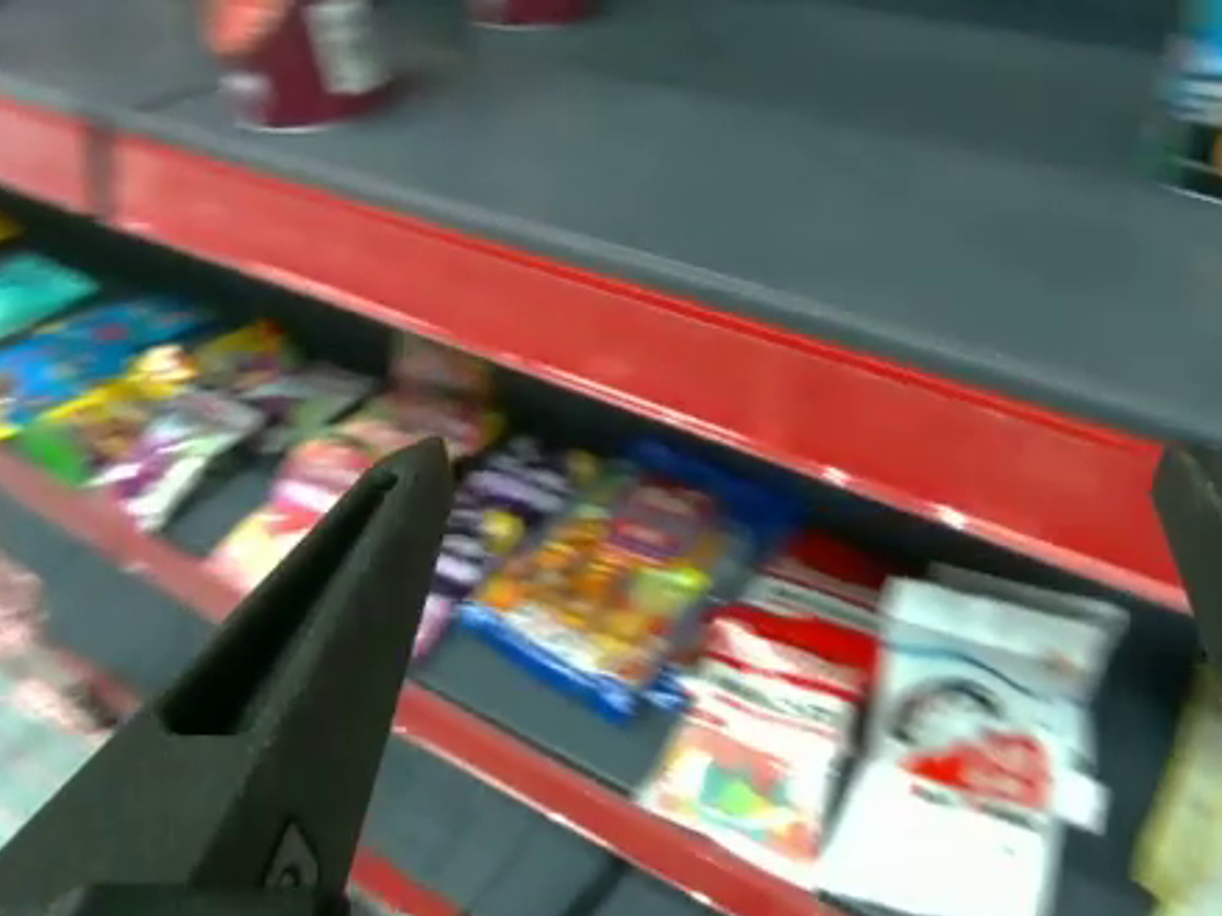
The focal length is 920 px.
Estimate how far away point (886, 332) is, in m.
0.267
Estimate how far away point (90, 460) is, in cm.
85.8
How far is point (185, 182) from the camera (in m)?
0.382
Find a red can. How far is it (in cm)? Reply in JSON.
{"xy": [299, 45], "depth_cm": 36.3}
